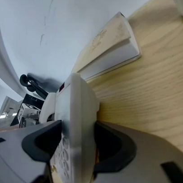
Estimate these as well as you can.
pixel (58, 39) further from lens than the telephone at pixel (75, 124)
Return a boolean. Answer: True
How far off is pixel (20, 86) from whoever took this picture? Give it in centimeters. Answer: 100.1cm.
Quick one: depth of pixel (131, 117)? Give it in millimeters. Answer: 84mm.
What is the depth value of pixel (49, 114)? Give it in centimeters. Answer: 14.7cm.
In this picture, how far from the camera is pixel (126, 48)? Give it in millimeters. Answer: 87mm.
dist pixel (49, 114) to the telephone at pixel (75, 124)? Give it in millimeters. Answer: 117mm.
